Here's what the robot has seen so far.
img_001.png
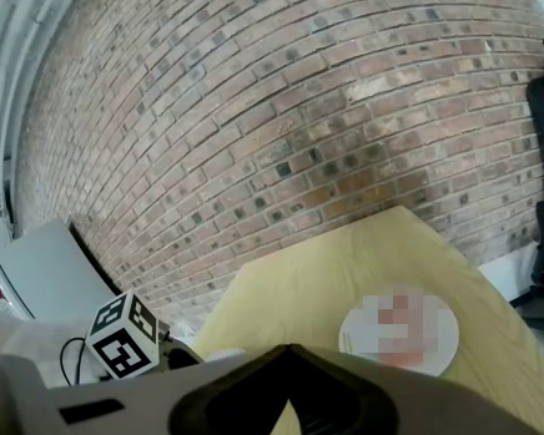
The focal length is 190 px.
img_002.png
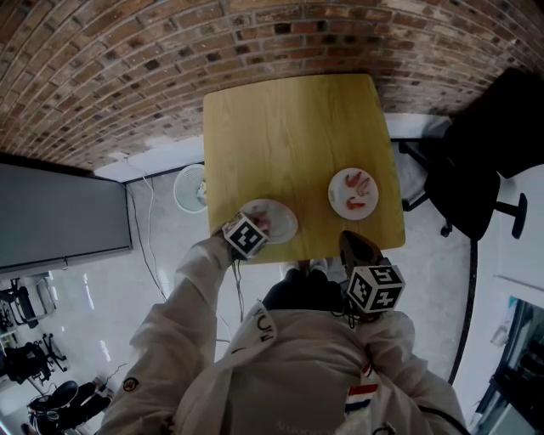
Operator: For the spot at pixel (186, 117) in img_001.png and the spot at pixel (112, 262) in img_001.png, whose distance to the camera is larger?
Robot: The spot at pixel (112, 262) in img_001.png is farther.
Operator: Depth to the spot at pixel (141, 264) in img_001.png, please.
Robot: The spot at pixel (141, 264) in img_001.png sits about 90cm away.
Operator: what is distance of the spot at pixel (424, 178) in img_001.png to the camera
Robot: Depth: 48cm.
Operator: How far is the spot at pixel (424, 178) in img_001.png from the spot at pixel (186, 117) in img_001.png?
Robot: Just about 79cm.
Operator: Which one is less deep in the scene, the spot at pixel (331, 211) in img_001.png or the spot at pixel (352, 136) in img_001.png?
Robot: The nearer one is the spot at pixel (352, 136) in img_001.png.
